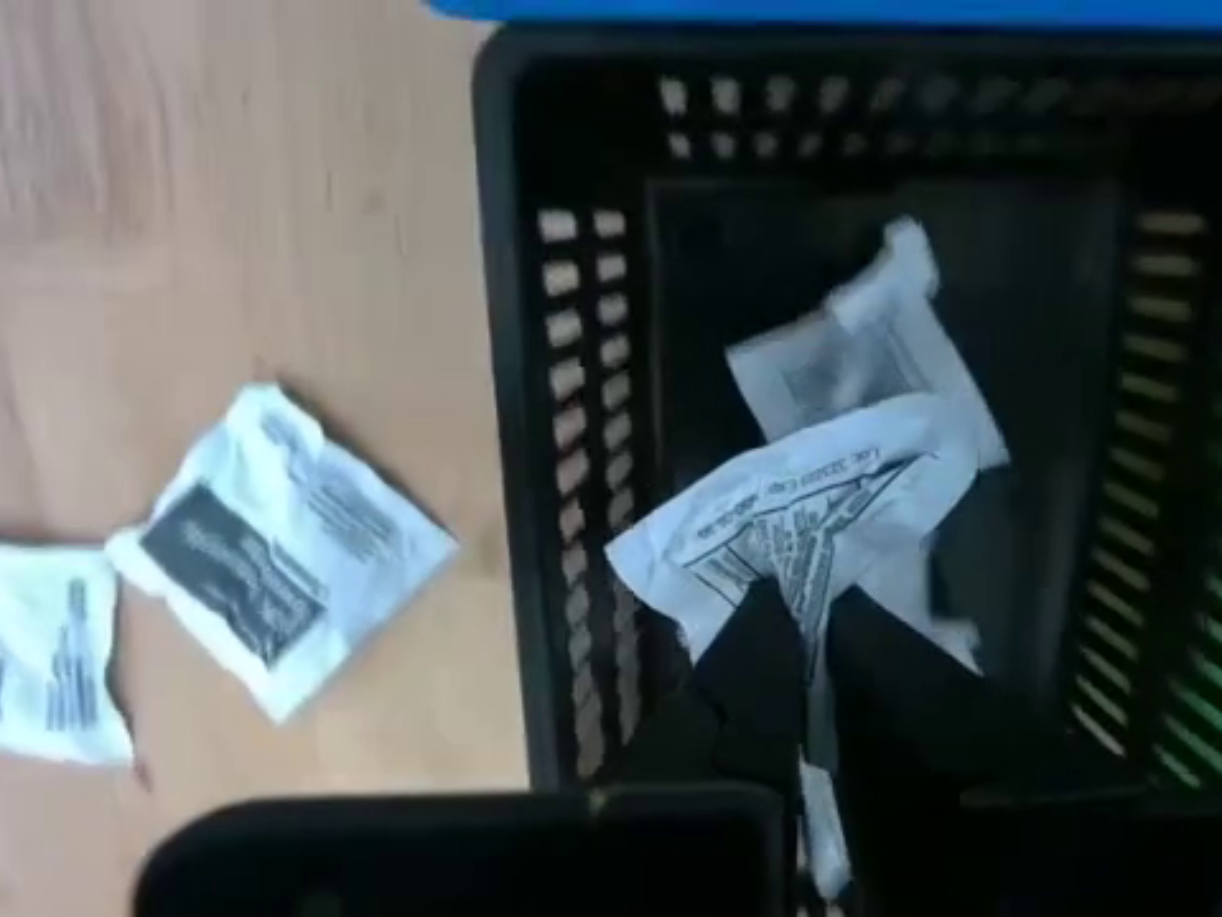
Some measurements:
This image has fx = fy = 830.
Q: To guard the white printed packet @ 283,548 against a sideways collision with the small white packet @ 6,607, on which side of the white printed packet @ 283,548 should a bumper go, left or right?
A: Left.
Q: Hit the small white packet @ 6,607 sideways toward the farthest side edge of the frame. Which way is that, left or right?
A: Right.
